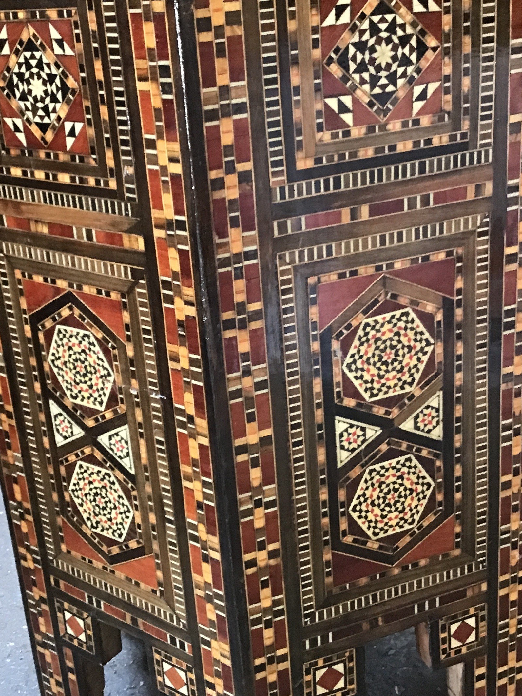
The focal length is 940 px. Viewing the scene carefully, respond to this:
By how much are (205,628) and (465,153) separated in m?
0.57

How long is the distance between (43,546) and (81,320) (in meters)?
0.34

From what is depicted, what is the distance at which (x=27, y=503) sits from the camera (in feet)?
3.82

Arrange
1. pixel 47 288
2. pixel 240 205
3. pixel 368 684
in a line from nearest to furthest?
pixel 240 205 < pixel 47 288 < pixel 368 684

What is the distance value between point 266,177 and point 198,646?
52cm

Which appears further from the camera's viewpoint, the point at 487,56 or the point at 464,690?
the point at 464,690

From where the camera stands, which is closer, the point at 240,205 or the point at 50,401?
the point at 240,205

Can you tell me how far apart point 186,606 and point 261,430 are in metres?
0.24

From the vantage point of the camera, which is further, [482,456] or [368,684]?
[368,684]

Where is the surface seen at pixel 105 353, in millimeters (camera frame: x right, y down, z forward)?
(-166, 6, 995)

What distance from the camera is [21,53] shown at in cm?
92

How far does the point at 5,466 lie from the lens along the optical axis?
1167mm

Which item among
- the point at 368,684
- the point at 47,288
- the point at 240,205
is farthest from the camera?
the point at 368,684

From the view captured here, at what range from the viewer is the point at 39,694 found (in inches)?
55.7

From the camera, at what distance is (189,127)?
0.81 m

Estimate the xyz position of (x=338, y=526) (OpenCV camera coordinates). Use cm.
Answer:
(8, 19, 102)

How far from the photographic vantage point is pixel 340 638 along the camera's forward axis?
1.05 meters

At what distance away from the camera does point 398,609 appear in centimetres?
107

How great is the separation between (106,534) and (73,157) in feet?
1.46

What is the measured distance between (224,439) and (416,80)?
0.39 m

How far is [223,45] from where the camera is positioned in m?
0.80

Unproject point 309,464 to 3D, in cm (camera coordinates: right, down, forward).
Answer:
(5, 12, 98)

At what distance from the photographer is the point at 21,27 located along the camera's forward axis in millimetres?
907
